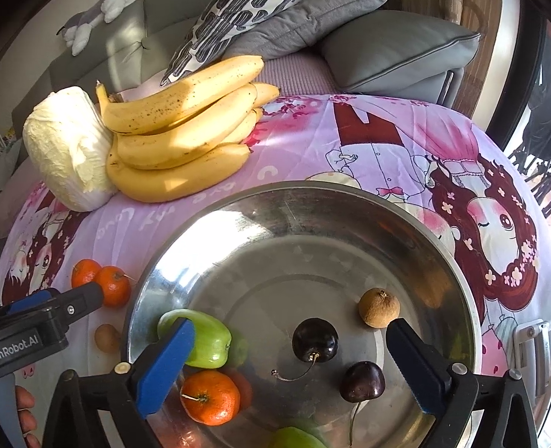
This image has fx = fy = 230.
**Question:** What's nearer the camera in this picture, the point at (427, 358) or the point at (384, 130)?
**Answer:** point at (427, 358)

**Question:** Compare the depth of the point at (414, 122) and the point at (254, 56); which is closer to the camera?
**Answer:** point at (254, 56)

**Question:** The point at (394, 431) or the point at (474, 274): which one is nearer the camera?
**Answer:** point at (394, 431)

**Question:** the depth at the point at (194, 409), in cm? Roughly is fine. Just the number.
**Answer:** 9

